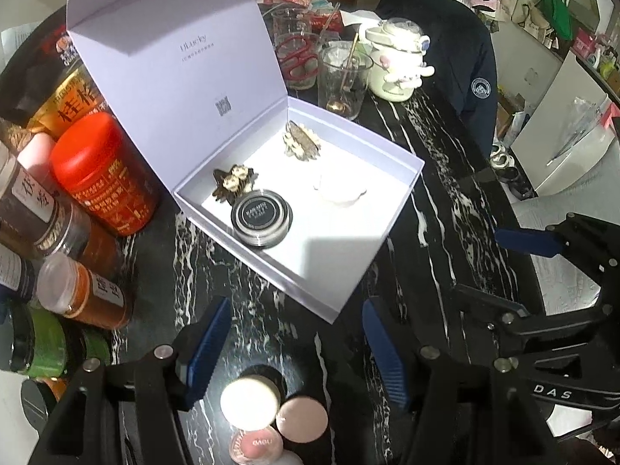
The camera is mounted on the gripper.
the round black KATO setting-powder jar @ (262, 216) measured width (inches):
2.7
the red-labelled jar @ (97, 166) depth (inches):
8.4
the box @ (172, 38) z-depth (inches):
7.8
